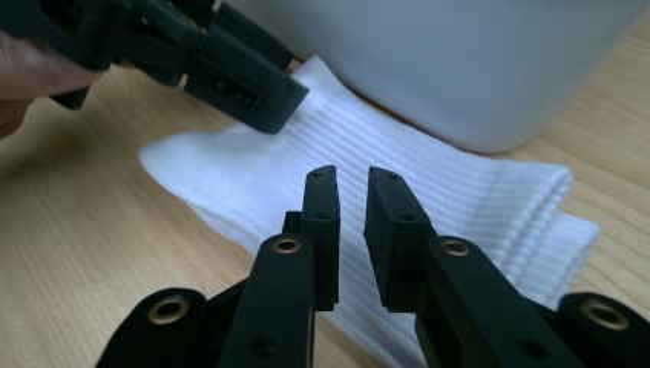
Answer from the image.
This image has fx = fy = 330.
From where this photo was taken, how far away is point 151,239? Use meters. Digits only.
0.145
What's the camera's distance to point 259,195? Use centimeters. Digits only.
13.5
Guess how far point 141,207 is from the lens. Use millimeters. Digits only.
154
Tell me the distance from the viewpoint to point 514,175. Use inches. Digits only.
5.1
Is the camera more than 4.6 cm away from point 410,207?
Yes.
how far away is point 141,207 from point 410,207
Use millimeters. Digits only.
128
